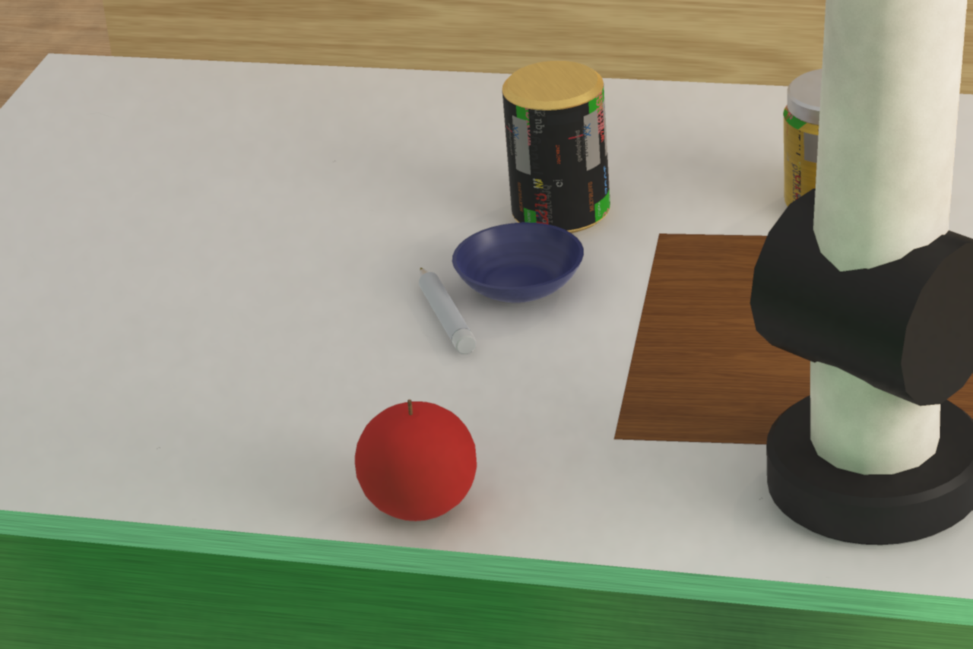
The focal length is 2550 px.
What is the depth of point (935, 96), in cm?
141.9
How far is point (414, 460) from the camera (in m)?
1.547
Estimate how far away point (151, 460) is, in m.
1.669
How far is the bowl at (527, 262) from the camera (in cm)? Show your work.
Real size ≈ 9.1 cm
Edge pixels: (452, 262), (580, 262)
Size in the image = 580 − 452 = 128 px
Distance from the camera = focal length × real size ÷ size in the image = 2550 × 9.1 ÷ 128 = 181.3 cm
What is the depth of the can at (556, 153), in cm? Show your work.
Real size ≈ 12.3 cm
Edge pixels: (551, 61), (560, 227)
Size in the image = √((560 − 551)² + (227 − 61)²) = 166 px
Distance from the camera = focal length × real size ÷ size in the image = 2550 × 12.3 ÷ 166 = 188.9 cm
